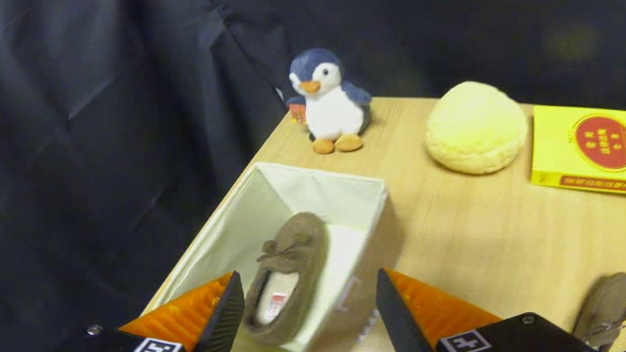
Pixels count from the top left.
Operator: the depth at the open cream fabric storage box @ 343,195? Don't use digits.
Robot: three hundred forty-three millimetres
Operator: The surface at 413,221 and the plush penguin @ 327,102: how much farther off is the second one? Don't use digits.
Robot: ninety-four millimetres
Operator: Need depth of the round yellow cushion @ 474,127 from the camera. Don't use digits.
Robot: three hundred sixty-four millimetres
Operator: depth from camera for the brown moccasin shoe @ 288,275
Don't use digits.
Robot: three hundred eighty-nine millimetres
Operator: Which is closer to where the photo was taken from, the surface at 449,315 or the surface at 201,86?
Robot: the surface at 449,315
Operator: What's the 3D distance the open cream fabric storage box @ 343,195 to the round yellow cushion @ 474,127? Don't use digits.
Robot: two hundred twenty-one millimetres
Operator: Give the depth of the surface at 387,349 relative to the camera. Don't use digits.
Robot: three hundred seven millimetres
